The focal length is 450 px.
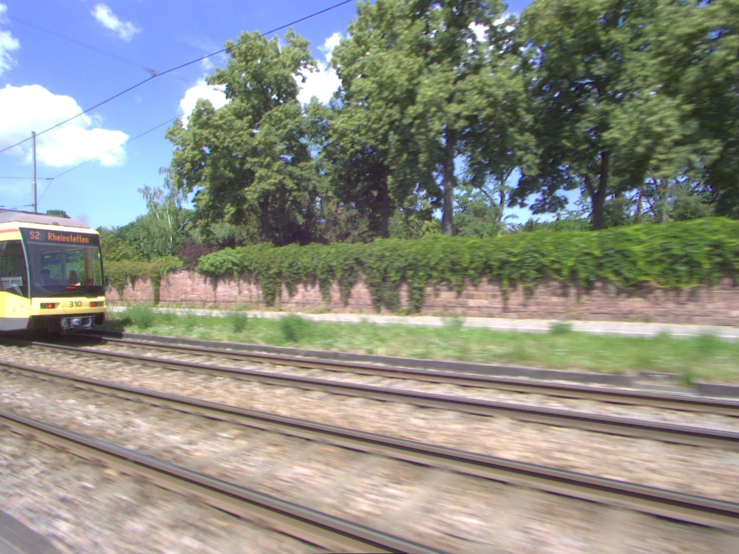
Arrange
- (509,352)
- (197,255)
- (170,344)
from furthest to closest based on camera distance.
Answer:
(197,255)
(170,344)
(509,352)

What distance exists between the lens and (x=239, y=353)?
31.3 feet

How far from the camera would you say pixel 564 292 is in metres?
14.4

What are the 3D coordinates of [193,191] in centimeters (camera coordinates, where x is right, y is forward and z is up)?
(-1056, 2718, 495)

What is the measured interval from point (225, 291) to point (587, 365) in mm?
18725

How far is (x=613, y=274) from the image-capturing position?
1360 centimetres

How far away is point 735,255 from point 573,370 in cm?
842

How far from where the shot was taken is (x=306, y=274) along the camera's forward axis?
64.8 feet

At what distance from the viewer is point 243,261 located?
21.3m

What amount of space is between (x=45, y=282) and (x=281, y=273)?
29.8 ft

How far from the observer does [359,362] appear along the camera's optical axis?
8744mm

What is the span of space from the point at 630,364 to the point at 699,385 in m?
0.96

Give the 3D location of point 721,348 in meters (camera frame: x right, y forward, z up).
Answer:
(5.95, 7.75, -1.17)

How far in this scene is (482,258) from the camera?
15.5 m

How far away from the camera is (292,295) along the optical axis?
20.2 meters

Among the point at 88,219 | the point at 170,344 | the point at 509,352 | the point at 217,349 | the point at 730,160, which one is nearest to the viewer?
the point at 509,352

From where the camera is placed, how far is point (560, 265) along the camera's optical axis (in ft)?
46.8

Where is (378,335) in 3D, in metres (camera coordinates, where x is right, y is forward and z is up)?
(0.21, 10.26, -1.27)

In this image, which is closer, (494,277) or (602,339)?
(602,339)

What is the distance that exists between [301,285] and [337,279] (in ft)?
6.54

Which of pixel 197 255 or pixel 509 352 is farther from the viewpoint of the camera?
pixel 197 255

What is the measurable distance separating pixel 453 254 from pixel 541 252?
9.79 ft

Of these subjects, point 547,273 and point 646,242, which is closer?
point 646,242
